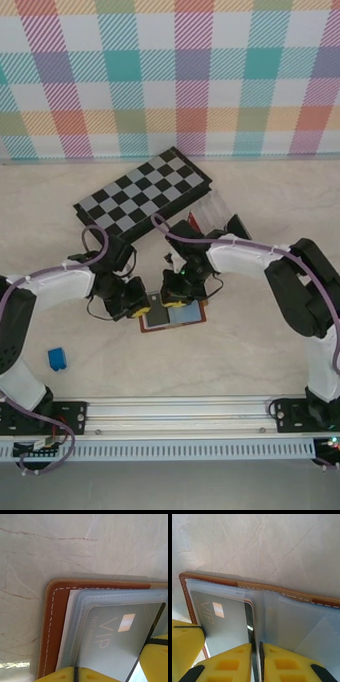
1. Are my fingertips within 2 cm of the grey credit card at column 117, row 637? Return a boolean.
False
